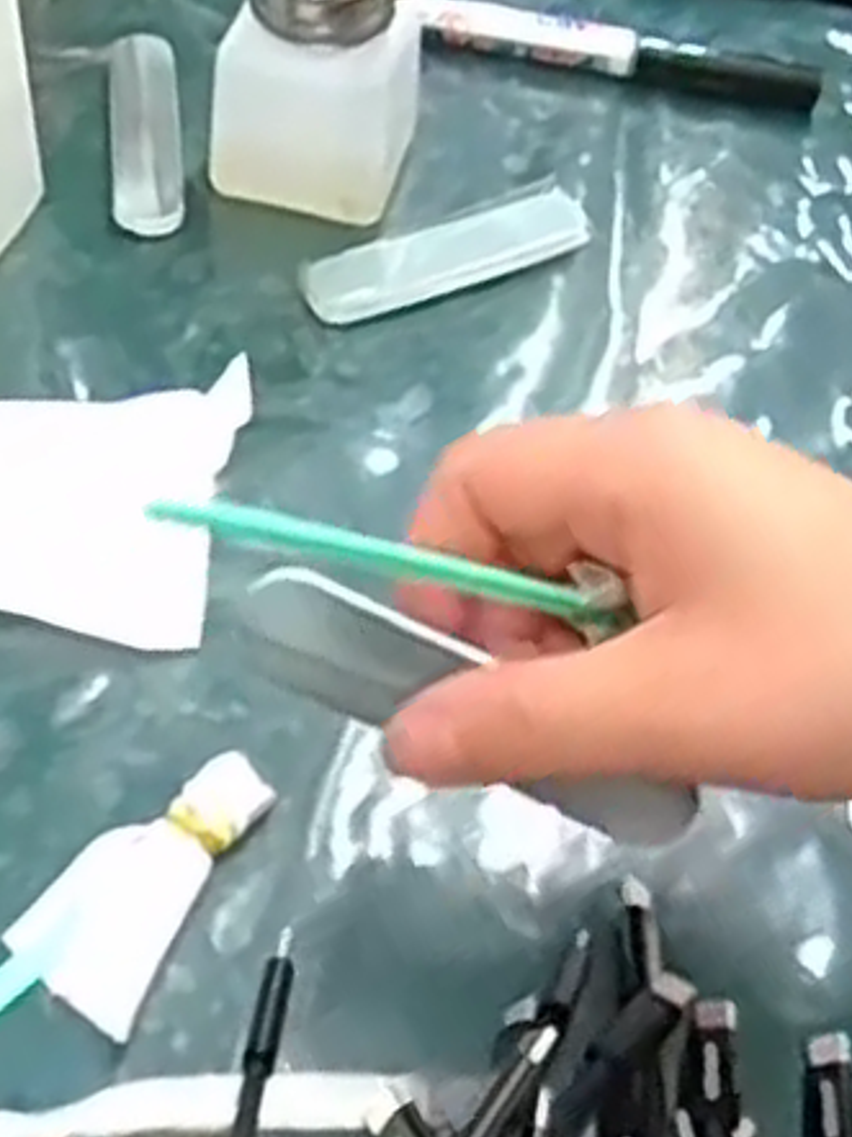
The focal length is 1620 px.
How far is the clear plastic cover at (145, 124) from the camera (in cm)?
48.6
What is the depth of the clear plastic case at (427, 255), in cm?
46.4
